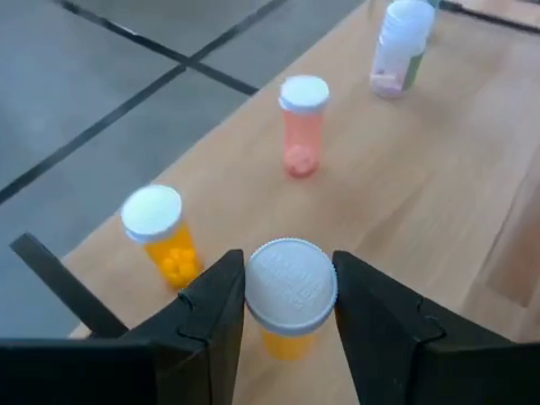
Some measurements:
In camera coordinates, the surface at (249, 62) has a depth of 1.9 m.
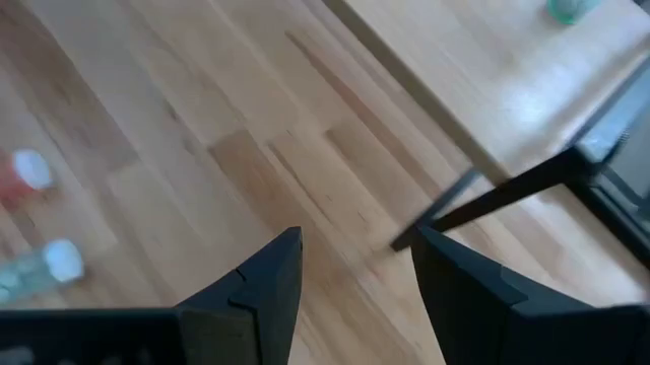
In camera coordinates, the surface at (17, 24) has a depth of 0.3 m.
